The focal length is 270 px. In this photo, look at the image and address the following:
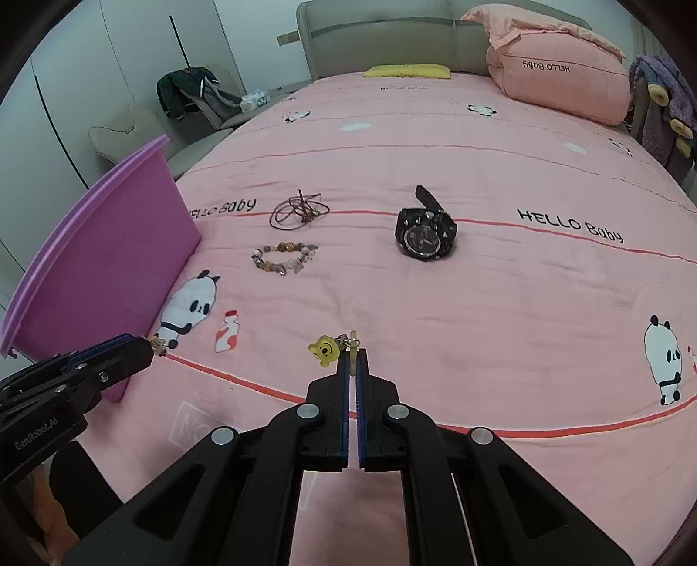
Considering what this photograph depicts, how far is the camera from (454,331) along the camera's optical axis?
212 millimetres

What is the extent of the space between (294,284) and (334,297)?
51mm

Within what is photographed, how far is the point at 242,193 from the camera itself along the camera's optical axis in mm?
439

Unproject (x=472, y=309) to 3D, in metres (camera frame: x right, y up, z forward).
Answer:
(0.110, -0.011, 0.223)

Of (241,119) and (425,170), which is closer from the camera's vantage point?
(425,170)

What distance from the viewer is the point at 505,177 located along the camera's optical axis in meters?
0.346

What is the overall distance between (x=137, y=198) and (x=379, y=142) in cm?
45.0

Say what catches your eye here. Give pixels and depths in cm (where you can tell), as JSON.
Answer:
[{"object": "purple box wall", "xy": [105, 257]}, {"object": "yellow bear charm", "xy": [325, 348], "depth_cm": 11.2}]

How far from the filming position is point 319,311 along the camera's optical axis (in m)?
0.253

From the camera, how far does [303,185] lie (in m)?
0.411

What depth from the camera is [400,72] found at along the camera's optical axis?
1014 millimetres

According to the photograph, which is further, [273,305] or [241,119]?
[241,119]

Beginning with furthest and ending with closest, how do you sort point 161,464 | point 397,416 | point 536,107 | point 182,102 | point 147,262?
point 182,102, point 536,107, point 147,262, point 161,464, point 397,416

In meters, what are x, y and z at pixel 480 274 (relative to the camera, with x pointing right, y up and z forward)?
(0.131, 0.023, 0.246)

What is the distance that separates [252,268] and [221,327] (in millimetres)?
84

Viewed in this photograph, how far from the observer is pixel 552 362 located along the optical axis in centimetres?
17.4

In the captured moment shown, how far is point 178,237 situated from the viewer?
332 mm

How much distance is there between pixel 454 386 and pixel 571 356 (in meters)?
0.118
